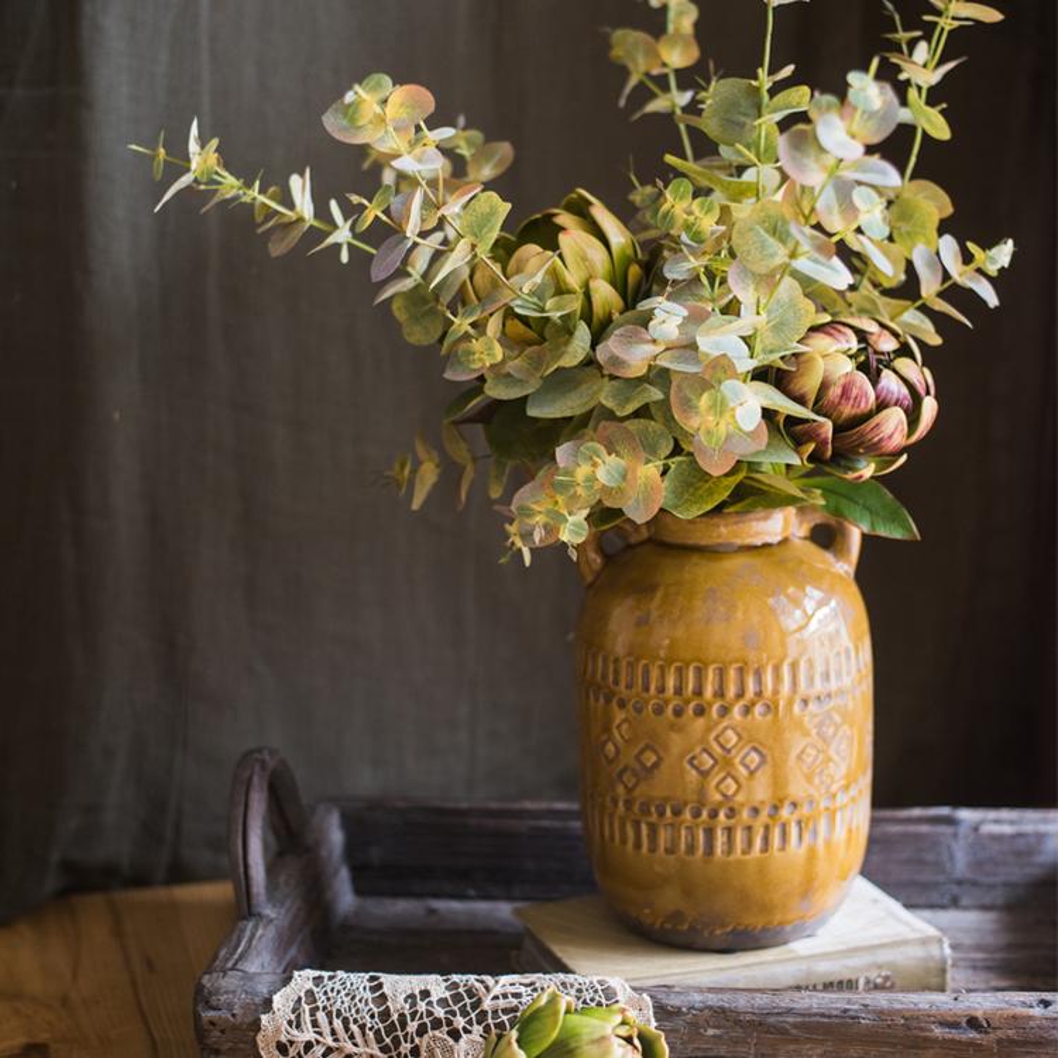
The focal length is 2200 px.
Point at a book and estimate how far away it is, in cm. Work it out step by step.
Position in the image: (804, 962)
Edges: (525, 945), (948, 954)
Apparent size = √((948 - 525)² + (954 - 945)²) = 423 px
Actual size ≈ 24.5 cm
Depth = focal length × actual size / apparent size = 2200 × 24.5 / 423 = 127.4 cm
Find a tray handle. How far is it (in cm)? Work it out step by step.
Position in the image: (251, 818)
Edges: (248, 917), (272, 749)
Apparent size = √((272 - 248)² + (917 - 749)²) = 170 px
Actual size ≈ 10.3 cm
Depth = focal length × actual size / apparent size = 2200 × 10.3 / 170 = 133.3 cm
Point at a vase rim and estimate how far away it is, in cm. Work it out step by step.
Position in the image: (725, 528)
Edges: (651, 532), (796, 525)
Apparent size = √((796 - 651)² + (532 - 525)²) = 145 px
Actual size ≈ 8.2 cm
Depth = focal length × actual size / apparent size = 2200 × 8.2 / 145 = 124.4 cm
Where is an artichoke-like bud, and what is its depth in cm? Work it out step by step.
Position in the image: (858, 401)
Edges: (797, 354), (914, 443)
Apparent size = √((914 - 797)² + (443 - 354)²) = 147 px
Actual size ≈ 7.8 cm
Depth = focal length × actual size / apparent size = 2200 × 7.8 / 147 = 116.7 cm
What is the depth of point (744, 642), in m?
1.220
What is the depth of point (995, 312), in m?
1.576
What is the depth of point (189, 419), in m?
1.542
